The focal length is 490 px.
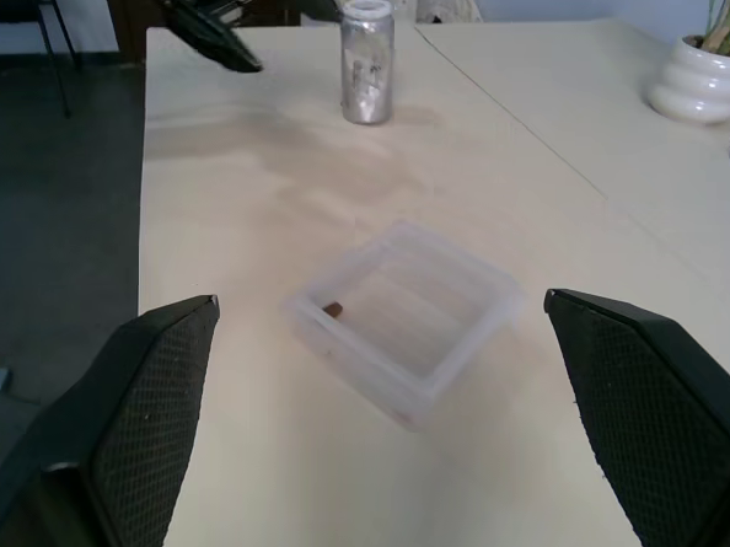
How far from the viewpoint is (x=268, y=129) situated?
0.483m

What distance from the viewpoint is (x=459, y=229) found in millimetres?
390

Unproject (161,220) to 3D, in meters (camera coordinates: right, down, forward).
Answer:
(-0.157, -0.041, 0.370)

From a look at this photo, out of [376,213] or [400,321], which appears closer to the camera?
[400,321]

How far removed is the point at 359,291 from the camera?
0.330 metres

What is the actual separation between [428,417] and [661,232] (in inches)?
11.11

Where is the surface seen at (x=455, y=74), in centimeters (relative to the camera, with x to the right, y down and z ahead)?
(11.7, -25.8, 62.7)

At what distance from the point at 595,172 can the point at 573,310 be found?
437 millimetres

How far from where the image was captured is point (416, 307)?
321 mm

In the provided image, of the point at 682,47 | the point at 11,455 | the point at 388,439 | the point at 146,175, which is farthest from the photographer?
the point at 682,47

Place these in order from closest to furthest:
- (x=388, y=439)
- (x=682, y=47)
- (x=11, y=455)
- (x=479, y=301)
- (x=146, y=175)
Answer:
(x=11, y=455), (x=388, y=439), (x=479, y=301), (x=146, y=175), (x=682, y=47)

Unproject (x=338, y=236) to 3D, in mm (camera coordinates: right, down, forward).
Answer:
(-20, -29, 373)

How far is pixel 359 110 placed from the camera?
496 millimetres

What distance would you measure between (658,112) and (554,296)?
61.3 centimetres

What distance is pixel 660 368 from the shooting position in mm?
69

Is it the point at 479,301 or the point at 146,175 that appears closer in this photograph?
the point at 479,301

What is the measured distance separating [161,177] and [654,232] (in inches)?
16.47

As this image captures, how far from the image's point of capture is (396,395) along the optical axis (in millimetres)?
276

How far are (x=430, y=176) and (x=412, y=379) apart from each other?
0.230 meters

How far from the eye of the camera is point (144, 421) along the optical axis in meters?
0.066

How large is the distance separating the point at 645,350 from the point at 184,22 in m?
0.346

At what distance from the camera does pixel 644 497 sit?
7.2cm

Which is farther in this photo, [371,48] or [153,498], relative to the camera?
[371,48]
